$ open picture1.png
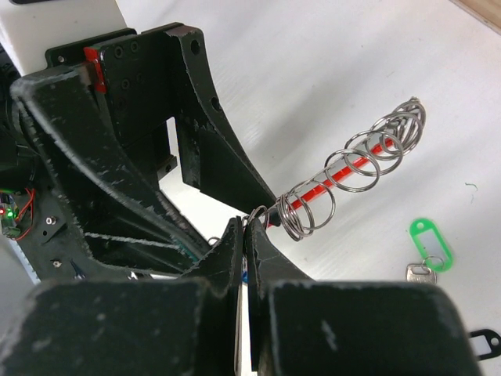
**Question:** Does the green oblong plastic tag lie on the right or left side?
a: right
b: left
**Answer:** a

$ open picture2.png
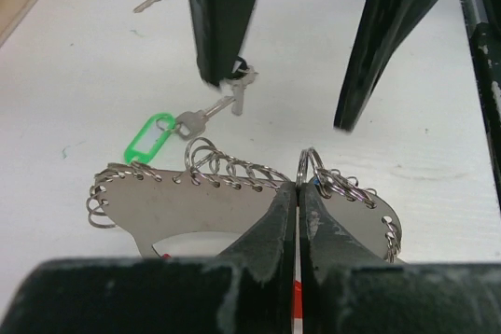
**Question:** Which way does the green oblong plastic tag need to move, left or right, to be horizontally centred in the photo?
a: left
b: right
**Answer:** b

